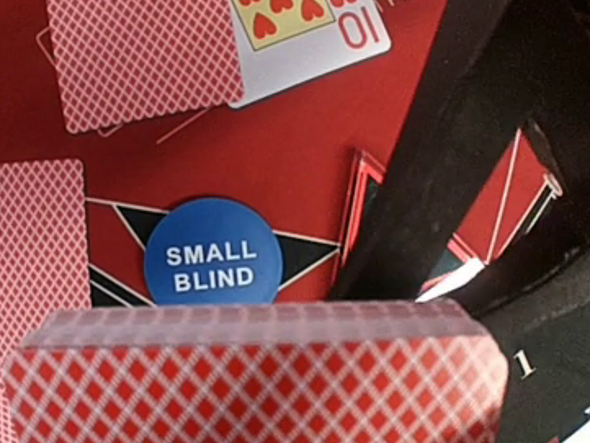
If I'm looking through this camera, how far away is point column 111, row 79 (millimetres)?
181 mm
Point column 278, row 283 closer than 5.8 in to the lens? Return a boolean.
false
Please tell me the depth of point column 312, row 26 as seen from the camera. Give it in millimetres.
189 mm
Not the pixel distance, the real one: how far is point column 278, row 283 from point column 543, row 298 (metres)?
0.11 m
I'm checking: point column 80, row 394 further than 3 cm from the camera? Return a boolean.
true
